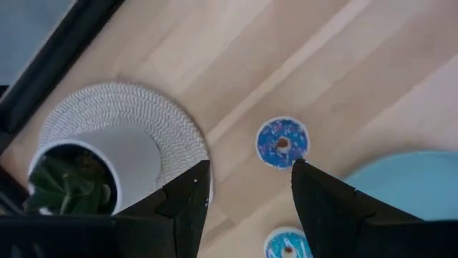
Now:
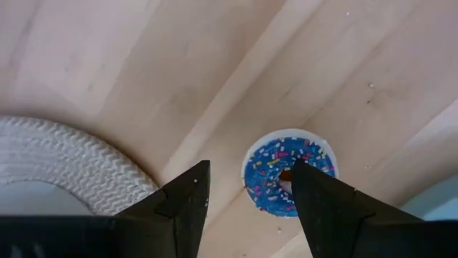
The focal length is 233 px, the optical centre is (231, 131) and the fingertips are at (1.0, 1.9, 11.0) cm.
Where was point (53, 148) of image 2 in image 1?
[152, 106]
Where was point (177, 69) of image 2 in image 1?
[233, 77]
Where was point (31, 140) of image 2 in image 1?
[142, 99]
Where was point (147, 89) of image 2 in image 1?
[213, 84]
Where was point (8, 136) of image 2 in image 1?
[131, 94]
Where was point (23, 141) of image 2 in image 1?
[138, 99]
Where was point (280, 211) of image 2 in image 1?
[275, 162]
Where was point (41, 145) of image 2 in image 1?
[146, 103]
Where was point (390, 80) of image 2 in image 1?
[343, 99]
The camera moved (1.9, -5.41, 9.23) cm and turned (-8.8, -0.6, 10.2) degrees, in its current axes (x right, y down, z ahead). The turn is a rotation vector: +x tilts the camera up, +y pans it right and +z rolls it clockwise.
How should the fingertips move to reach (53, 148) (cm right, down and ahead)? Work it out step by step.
Same point in image 1: (152, 106)
Lens distortion: small
With the camera's turn undone = (152, 106) rotated by (8.8, 0.6, -10.2) degrees = (146, 84)
Shift in x = 146 - 53 = 93 px
Pixels from centre = 146 - 231 = -85 px
Depth = (focal length * move right - pixels from centre * move ahead) / shift = (233 * 1.9 - (-85) * 9.23) / 93 = (442.7 - (-784.55)) / 93 = 1227.25 / 93 = 13.2 cm
Right of the camera = (x - centre x) * depth / focal length = (53 - 231) * 13.2 / 233 = -10.1 cm
Down from the camera = (y - centre y) * depth / focal length = (148 - 131) * 13.2 / 233 = 1.0 cm
From the fingertips = (right, down, depth) - fingertips = (-10.1, 1.0, 13.2) - (1.0, 1.9, 11.0) = (-11.1, -0.9, 2.2) cm
Would the fingertips close on that exact spot? no
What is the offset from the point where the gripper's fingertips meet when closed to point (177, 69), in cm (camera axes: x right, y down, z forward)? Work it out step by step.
Same point in image 1: (233, 77)
Lens distortion: small
With the camera's turn undone = (233, 77) rotated by (8.8, 0.6, -10.2) degrees = (222, 38)
Shift in x = 222 - 177 = 45 px
Pixels from centre = 222 - 231 = -9 px
Depth = (focal length * move right - pixels from centre * move ahead) / shift = (233 * 1.9 - (-9) * 9.23) / 45 = (442.7 - (-83.07)) / 45 = 525.77 / 45 = 11.7 cm
Right of the camera = (x - centre x) * depth / focal length = (177 - 231) * 11.7 / 233 = -2.7 cm
Down from the camera = (y - centre y) * depth / focal length = (69 - 131) * 11.7 / 233 = -3.1 cm
From the fingertips = (right, down, depth) - fingertips = (-2.7, -3.1, 11.7) - (1.0, 1.9, 11.0) = (-3.7, -5.0, 0.7) cm
Would the fingertips close on that exact spot? no
